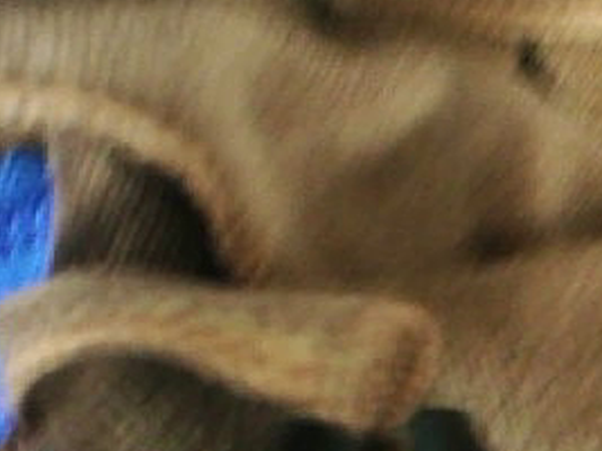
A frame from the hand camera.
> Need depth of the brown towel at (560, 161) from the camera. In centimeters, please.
roughly 15.5 cm
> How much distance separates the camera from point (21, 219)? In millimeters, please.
roughly 150 mm
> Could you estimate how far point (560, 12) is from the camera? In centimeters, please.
roughly 17.1 cm
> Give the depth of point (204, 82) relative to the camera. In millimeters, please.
roughly 112 mm
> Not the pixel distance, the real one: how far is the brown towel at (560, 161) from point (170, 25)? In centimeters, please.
roughly 6.5 cm
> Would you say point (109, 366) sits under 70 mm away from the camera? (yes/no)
no
